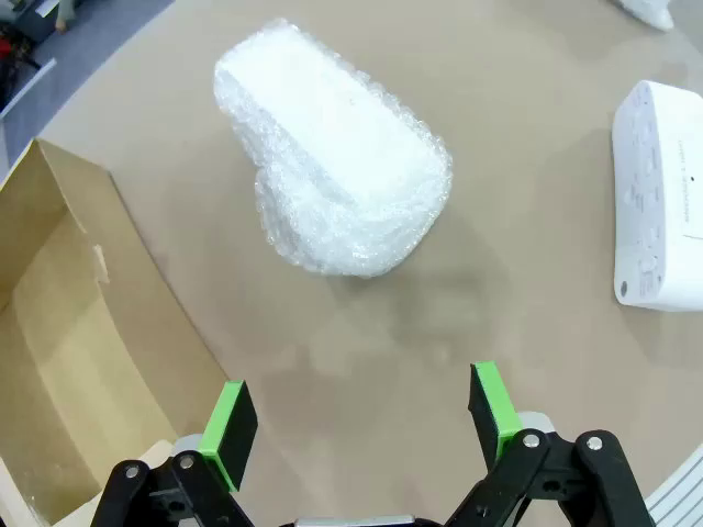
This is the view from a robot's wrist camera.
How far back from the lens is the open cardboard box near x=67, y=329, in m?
0.281 m
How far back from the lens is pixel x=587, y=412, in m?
0.221 m
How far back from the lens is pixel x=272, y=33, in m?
0.195 m
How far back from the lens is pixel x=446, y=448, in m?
0.233 m
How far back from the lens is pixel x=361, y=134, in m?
0.175 m
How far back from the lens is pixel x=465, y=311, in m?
0.241 m
